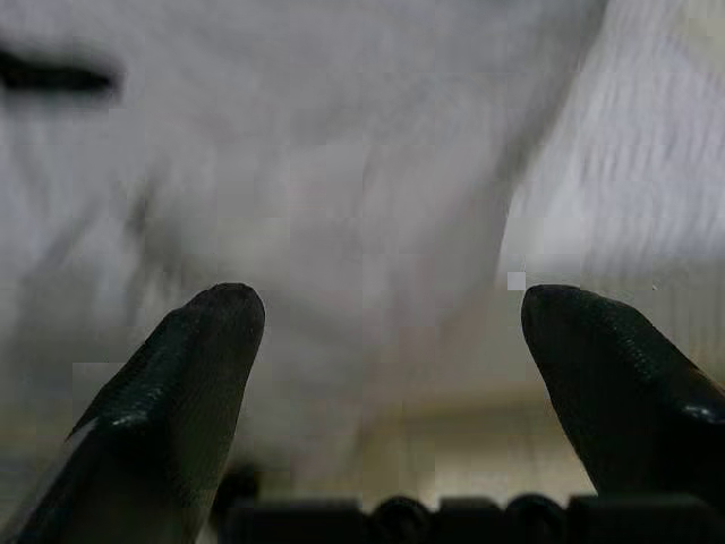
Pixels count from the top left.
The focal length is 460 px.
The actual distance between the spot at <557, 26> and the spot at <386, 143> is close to 8 in.
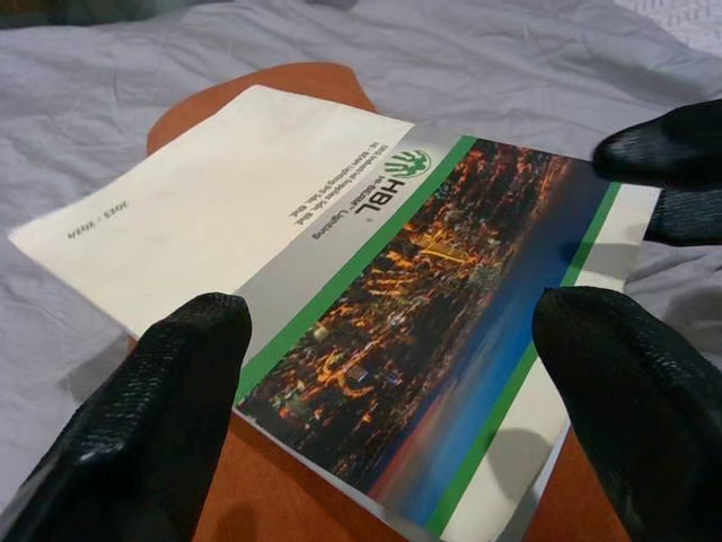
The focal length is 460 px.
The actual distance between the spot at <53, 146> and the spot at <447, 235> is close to 20 in.
